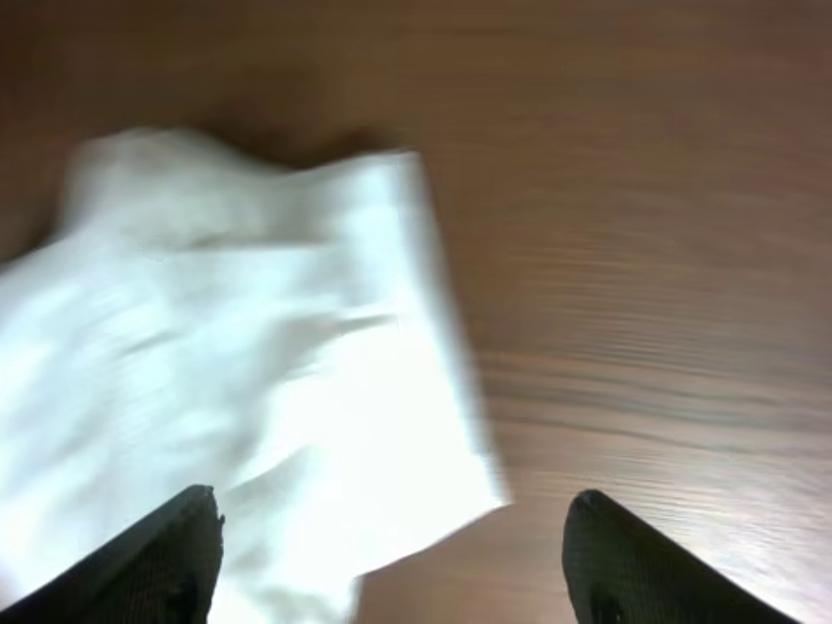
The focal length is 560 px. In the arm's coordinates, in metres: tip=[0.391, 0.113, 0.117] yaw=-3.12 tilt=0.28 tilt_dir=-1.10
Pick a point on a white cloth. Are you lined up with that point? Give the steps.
White cloth: pixel (214, 345)
Spot straight below the gripper: (434, 342)
Error right in the picture ≈ -0.091 m
Error up in the picture ≈ -0.005 m
Picture right, in the arm's axes = (cos(yaw), sin(yaw)) = (cos(-3.12), sin(-3.12)) = (-1.000, -0.022)
Picture up, in the arm's axes = (-sin(yaw), cos(yaw)) = (0.022, -1.000)
Move = error right × picture right + error up × picture up = -0.091 × (-1.000, -0.022) + (-0.005) × (0.022, -1.000) = (0.091, 0.007) m
New position = tip + move = (0.391, 0.113) + (0.091, 0.007) = (0.482, 0.120) m
Distance to move = √(0.091² + 0.007²) = 0.091 m
Lined up (within 0.02 m)? 0.091 ≥ 0.02, so no
